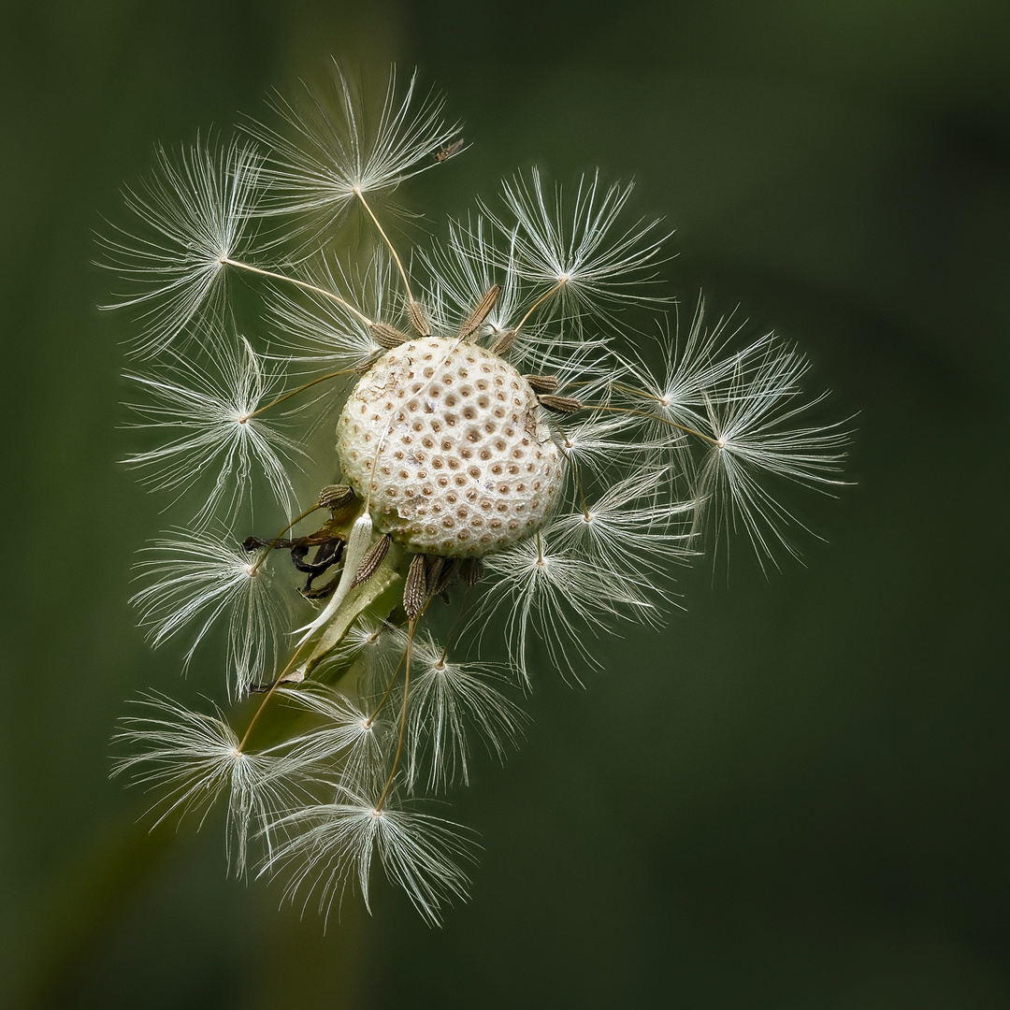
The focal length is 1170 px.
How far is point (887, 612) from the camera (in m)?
0.084
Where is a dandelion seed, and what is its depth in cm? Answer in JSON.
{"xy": [350, 147], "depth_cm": 7.1}
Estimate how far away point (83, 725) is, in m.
0.078
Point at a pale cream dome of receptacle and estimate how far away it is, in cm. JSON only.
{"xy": [450, 450], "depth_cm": 5.0}
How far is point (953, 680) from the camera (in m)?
0.086
